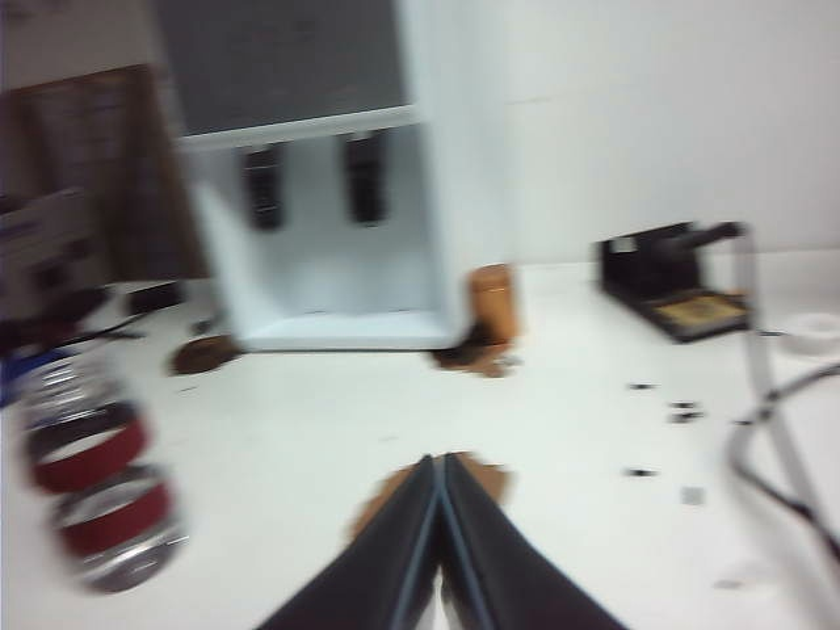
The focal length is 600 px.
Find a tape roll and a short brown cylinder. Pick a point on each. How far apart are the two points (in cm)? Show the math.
Tape roll: pixel (811, 334), depth ≈ 45.6 cm
Short brown cylinder: pixel (491, 282), depth ≈ 54.6 cm
Offset in the image plane ≈ 23.7 cm
Depth offset = 54.6 - 45.6 = 9.0 cm
Total distance = sqrt(offset in the image plane^2 + depth offset^2) = sqrt(23.7^2 + 9.0^2) = 25.4 cm
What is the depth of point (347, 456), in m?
0.436
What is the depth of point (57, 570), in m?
0.372
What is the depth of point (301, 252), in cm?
61.1
